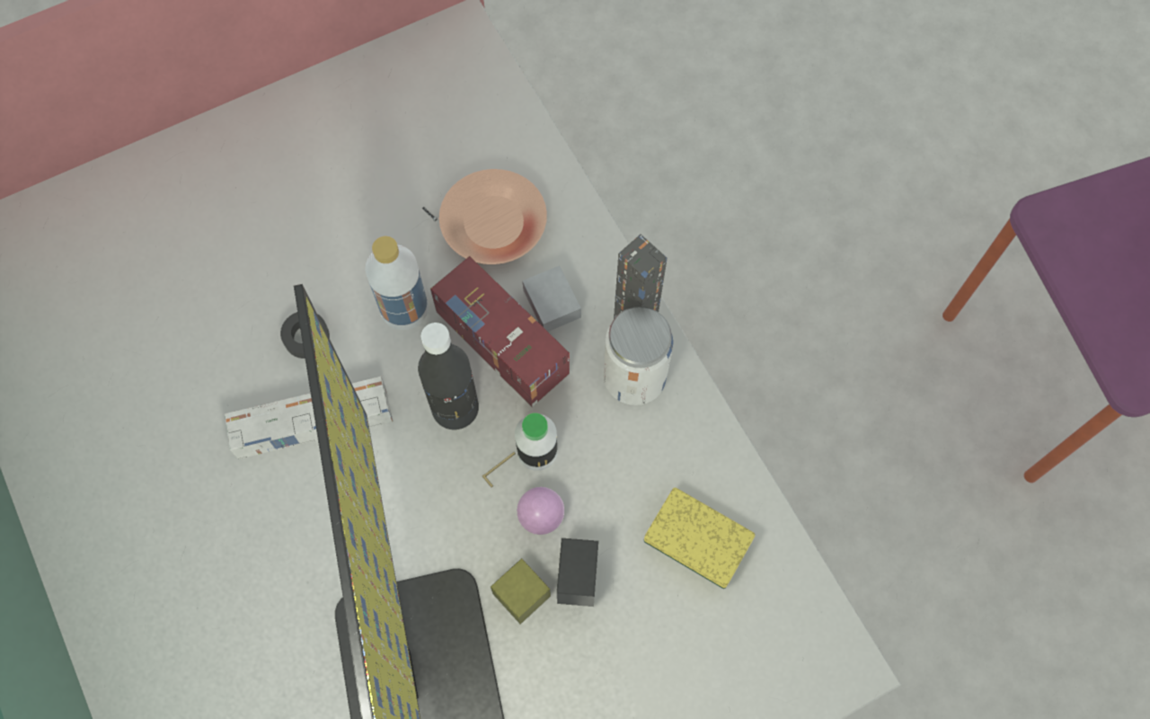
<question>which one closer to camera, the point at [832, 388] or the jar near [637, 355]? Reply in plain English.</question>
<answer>In the comparison between the point at [832, 388] and the jar near [637, 355], the closer to the camera is the jar near [637, 355].</answer>
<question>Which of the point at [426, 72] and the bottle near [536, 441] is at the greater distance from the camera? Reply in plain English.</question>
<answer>Seen from the camera, of the point at [426, 72] and the bottle near [536, 441] the further one is the point at [426, 72].</answer>
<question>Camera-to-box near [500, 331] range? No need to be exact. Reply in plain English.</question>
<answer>Looking through the camera, the box near [500, 331] is about 1.5 m away.</answer>
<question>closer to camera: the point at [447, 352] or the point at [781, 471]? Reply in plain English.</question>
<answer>Between the point at [447, 352] and the point at [781, 471], the one more in the foreground is the point at [447, 352].</answer>
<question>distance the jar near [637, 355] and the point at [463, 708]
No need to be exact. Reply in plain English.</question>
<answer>Straight-line distance, the jar near [637, 355] to the point at [463, 708]: 0.4 m.</answer>
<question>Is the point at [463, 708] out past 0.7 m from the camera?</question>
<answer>yes</answer>
